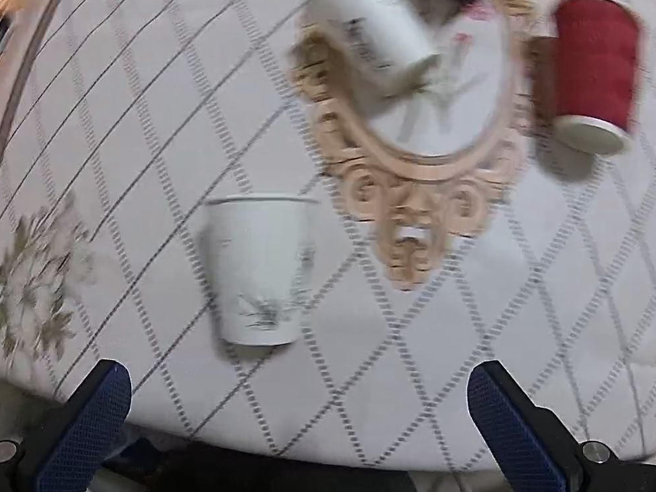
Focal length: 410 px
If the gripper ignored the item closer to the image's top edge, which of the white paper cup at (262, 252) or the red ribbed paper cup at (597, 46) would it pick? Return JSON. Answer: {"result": "the white paper cup"}
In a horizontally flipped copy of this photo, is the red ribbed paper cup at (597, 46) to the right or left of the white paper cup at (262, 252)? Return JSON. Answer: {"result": "left"}
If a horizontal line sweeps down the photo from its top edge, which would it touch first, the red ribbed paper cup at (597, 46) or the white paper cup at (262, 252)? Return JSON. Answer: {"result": "the red ribbed paper cup"}
